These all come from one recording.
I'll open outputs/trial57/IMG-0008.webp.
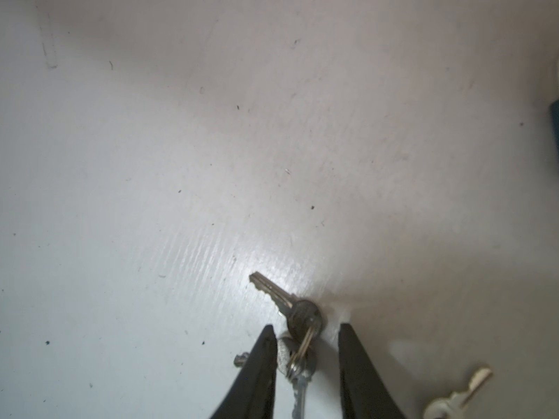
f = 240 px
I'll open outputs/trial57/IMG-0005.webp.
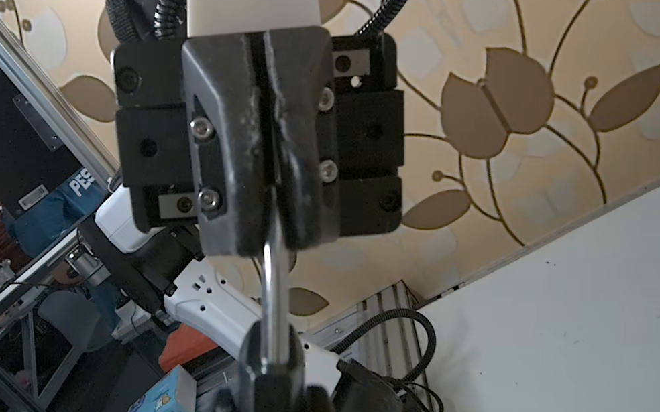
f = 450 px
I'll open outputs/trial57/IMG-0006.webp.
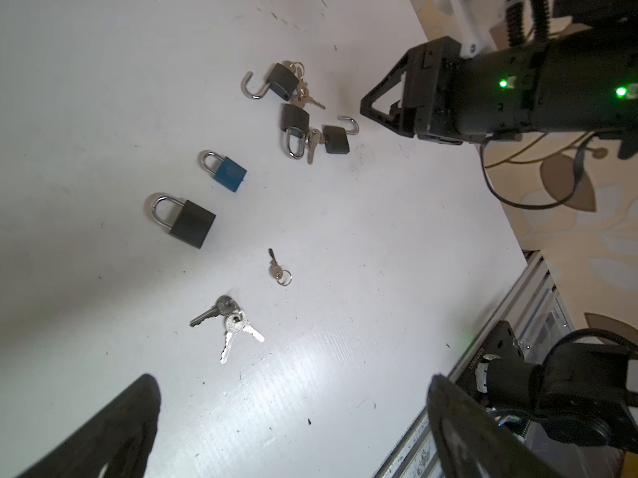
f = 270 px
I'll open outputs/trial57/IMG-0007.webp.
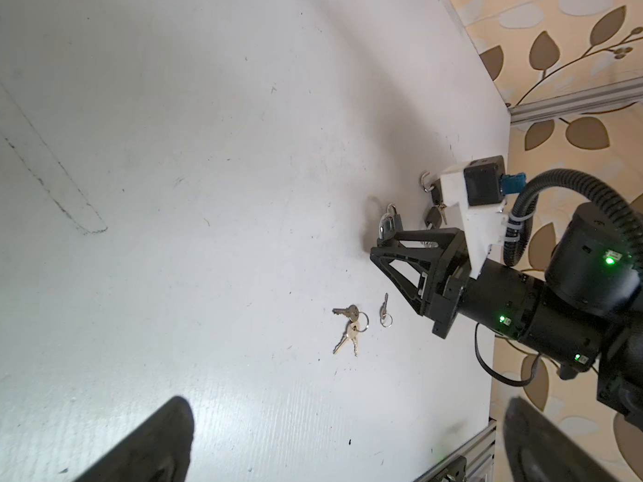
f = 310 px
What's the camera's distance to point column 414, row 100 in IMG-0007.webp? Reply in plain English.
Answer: Roughly 42.3 centimetres from the viewpoint.
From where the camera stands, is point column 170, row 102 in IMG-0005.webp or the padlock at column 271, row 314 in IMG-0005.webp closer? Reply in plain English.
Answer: Closer: the padlock at column 271, row 314 in IMG-0005.webp
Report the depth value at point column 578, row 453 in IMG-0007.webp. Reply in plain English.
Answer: Depth: 6.4 centimetres.
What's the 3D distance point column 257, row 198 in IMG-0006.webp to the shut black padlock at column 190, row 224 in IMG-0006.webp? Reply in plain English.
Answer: Just about 7.4 centimetres.
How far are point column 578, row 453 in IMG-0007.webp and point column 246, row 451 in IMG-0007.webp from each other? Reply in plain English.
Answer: 25.0 centimetres or so.
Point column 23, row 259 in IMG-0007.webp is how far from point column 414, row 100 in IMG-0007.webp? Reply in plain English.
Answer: Estimated: 42.4 centimetres.
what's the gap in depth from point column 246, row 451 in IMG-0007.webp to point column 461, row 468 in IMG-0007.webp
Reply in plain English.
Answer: My estimate is 28.0 centimetres.
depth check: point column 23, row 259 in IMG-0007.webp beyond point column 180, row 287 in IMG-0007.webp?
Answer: no
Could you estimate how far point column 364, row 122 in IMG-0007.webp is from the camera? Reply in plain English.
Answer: Roughly 34.7 centimetres.
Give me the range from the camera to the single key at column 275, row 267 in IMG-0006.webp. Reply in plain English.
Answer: Depth: 26.6 centimetres.
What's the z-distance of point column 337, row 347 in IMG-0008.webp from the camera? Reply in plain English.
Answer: I'd estimate 9.8 centimetres.
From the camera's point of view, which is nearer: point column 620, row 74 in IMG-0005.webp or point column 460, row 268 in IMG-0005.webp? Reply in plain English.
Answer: Point column 620, row 74 in IMG-0005.webp is closer to the camera.
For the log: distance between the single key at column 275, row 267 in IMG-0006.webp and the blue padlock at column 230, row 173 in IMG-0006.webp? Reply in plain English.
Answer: 9.6 centimetres or so.
